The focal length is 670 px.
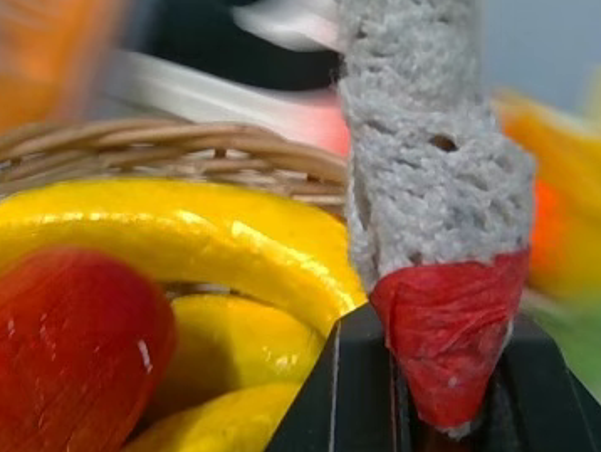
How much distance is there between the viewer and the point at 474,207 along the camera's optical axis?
6.4 centimetres

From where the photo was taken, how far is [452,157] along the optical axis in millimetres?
66

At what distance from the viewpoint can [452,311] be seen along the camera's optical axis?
0.064 metres

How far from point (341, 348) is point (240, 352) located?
10.2 cm

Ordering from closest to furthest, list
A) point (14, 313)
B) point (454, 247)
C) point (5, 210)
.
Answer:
point (454, 247) → point (14, 313) → point (5, 210)

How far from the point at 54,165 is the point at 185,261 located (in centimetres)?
8.1

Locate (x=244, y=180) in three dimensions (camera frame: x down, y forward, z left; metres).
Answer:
(-0.016, 0.240, 0.019)

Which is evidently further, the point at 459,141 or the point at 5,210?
the point at 5,210

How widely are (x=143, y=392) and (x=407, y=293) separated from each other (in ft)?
0.286

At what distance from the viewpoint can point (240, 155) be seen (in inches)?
9.44

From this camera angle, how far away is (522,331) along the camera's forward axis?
0.075 m

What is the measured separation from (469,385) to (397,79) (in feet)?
0.106

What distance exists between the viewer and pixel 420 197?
0.216ft

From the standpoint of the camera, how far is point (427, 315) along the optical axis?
2.56 inches

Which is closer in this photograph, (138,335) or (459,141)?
(459,141)

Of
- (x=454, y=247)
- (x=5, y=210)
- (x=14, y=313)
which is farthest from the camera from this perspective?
(x=5, y=210)

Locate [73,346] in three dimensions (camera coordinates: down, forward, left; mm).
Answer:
(23, 129, 43)

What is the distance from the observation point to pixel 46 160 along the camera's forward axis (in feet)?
0.792

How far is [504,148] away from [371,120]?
0.014 metres

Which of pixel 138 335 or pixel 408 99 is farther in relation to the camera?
pixel 138 335

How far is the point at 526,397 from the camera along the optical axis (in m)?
0.065

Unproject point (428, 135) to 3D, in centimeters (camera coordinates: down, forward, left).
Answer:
(-0.9, 6.7, -1.3)
